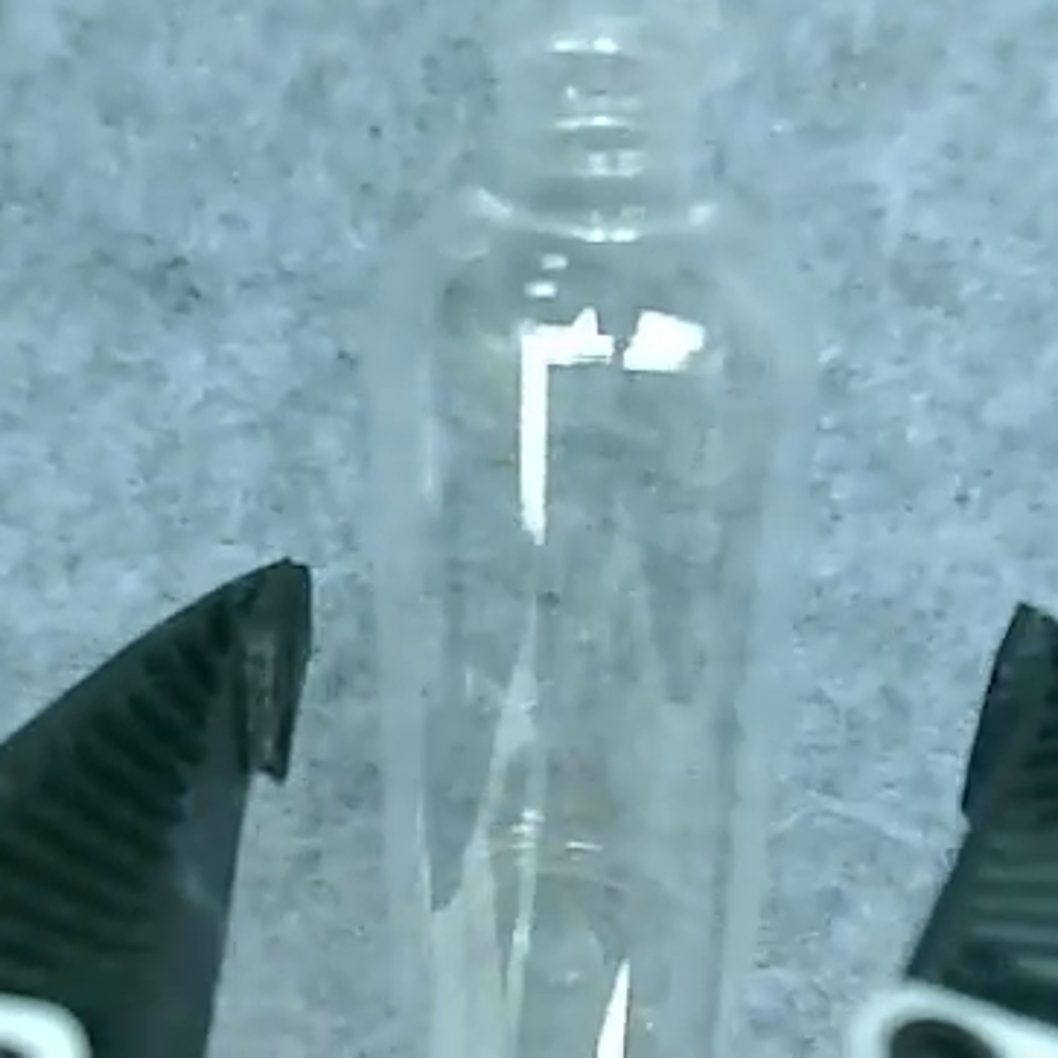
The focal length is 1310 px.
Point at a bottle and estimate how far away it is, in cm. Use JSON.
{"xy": [587, 359], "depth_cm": 14.4}
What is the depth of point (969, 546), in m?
0.152
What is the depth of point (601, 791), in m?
0.166
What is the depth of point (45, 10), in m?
0.131
